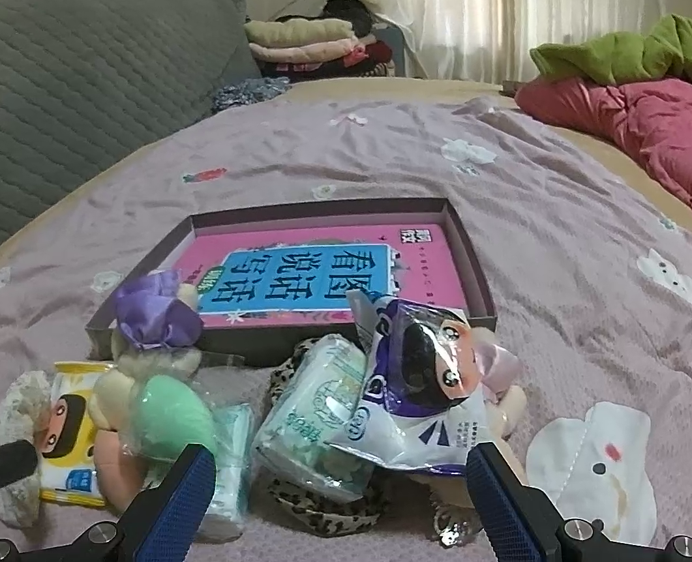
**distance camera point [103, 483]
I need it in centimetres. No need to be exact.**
17 cm.

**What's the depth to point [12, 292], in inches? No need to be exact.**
15 in.

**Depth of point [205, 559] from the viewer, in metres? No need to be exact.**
0.16 m.

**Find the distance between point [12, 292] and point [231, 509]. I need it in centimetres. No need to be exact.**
43 cm.

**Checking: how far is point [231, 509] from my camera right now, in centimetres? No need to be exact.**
16 cm.

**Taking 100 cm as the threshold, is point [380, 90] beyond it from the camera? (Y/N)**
Y.

